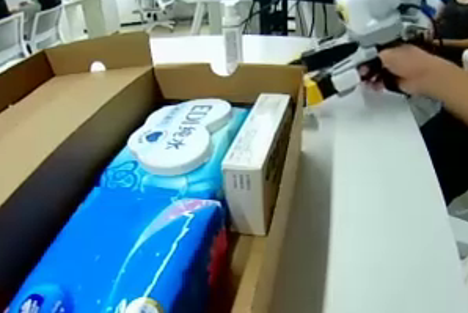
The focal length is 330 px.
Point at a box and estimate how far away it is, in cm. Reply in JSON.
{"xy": [250, 167], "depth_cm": 21.6}
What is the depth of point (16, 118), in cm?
26.8
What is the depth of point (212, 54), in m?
0.633
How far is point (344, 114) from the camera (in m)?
0.408
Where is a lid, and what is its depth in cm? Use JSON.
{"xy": [170, 151], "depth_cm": 24.5}
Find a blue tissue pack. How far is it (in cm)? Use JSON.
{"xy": [118, 288], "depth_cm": 15.9}
